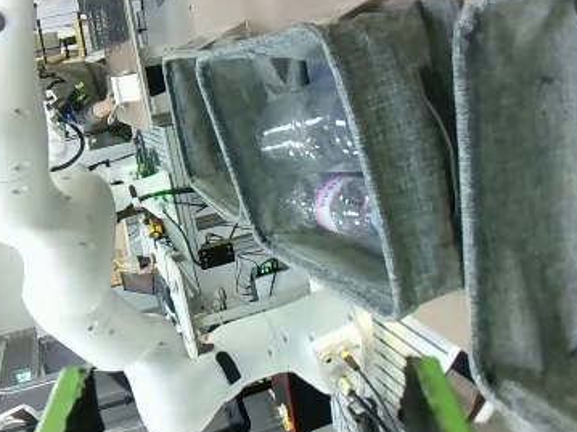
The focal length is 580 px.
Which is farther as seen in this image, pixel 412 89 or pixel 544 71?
pixel 412 89

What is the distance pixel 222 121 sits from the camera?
24.03 inches

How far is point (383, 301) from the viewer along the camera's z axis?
0.445 meters

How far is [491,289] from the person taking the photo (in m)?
0.307

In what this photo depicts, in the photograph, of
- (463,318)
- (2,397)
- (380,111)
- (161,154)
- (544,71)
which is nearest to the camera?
(544,71)

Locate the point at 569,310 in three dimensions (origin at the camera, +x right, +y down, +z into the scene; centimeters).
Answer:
(17.5, 5.8, 32.6)

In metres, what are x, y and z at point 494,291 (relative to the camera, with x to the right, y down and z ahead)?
(0.116, 0.042, 0.309)

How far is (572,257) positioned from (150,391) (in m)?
0.692

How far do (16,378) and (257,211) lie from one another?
18.374ft

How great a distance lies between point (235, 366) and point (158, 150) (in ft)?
5.152

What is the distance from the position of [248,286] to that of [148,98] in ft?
3.021

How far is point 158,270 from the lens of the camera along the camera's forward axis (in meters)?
2.763

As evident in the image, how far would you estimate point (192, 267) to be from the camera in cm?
238.0

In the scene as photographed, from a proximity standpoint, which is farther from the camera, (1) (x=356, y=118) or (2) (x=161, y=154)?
(2) (x=161, y=154)

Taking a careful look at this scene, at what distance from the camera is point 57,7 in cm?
428.6

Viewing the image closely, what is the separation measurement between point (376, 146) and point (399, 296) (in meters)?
0.105

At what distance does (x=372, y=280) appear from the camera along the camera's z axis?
18.95 inches

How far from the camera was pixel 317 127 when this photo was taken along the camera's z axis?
0.509m

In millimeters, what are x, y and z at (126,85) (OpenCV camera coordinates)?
(-653, -529, 2237)

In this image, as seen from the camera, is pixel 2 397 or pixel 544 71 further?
pixel 2 397

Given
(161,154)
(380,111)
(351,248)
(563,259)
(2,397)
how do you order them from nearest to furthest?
(563,259), (380,111), (351,248), (161,154), (2,397)

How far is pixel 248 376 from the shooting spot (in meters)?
0.955

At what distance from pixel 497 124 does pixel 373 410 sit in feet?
2.529
